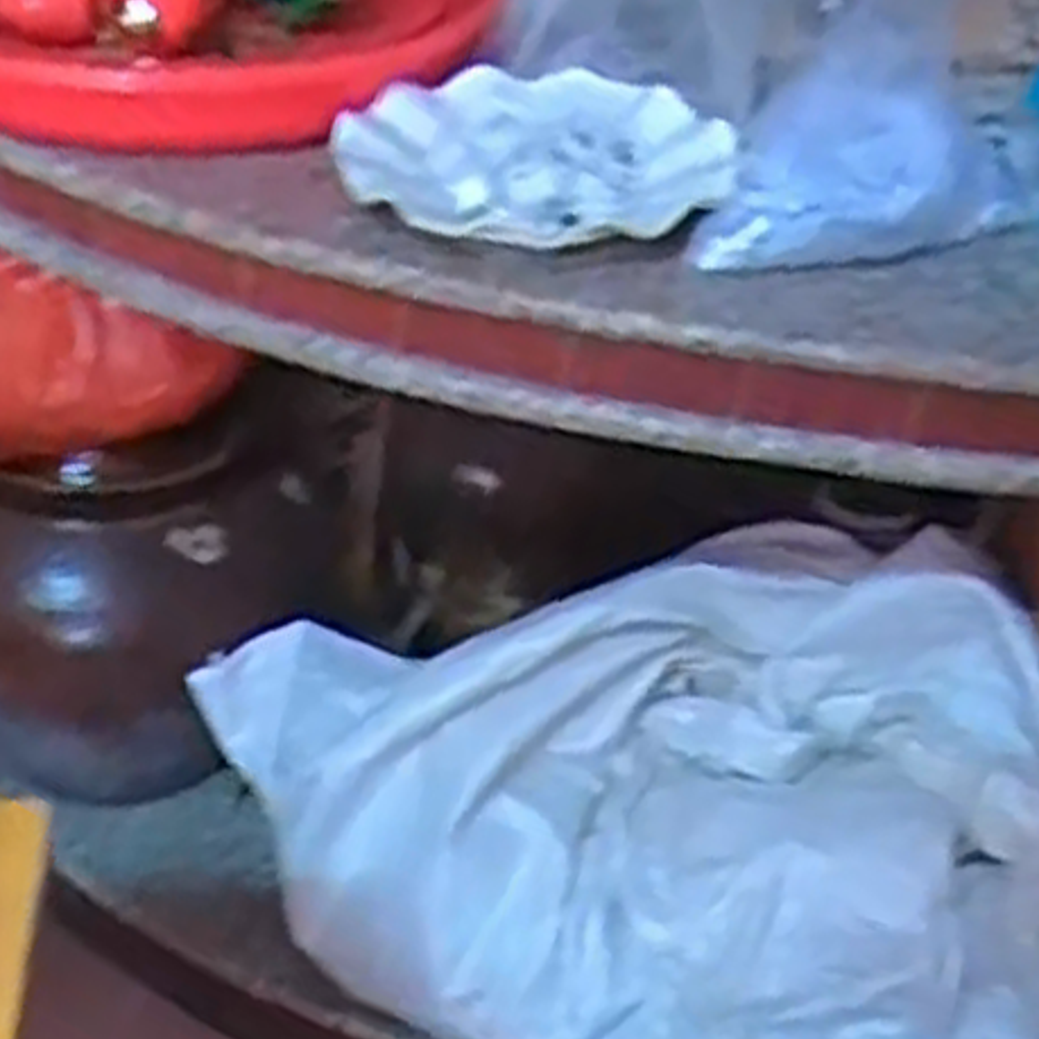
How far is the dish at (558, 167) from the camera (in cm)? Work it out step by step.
Endpoints: (330, 147), (737, 170)
Actual size ≈ 19.4 cm
Size in the image = √((737 - 330)² + (170 - 147)²) = 408 px
Focal length ≈ 1640 px
Depth = focal length × actual size / size in the image = 1640 × 19.4 / 408 = 78.0 cm
